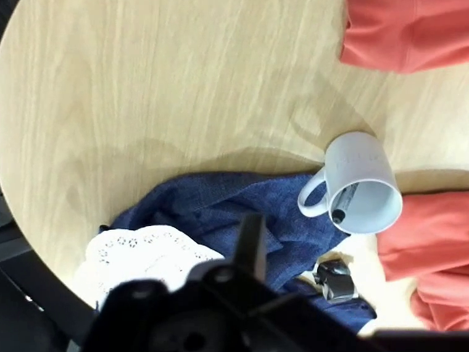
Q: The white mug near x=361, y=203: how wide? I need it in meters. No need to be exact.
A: approx. 0.11 meters
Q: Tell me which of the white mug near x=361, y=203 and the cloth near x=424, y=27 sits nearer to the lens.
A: the cloth
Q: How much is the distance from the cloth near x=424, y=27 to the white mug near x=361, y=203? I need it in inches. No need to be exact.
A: approx. 9 inches
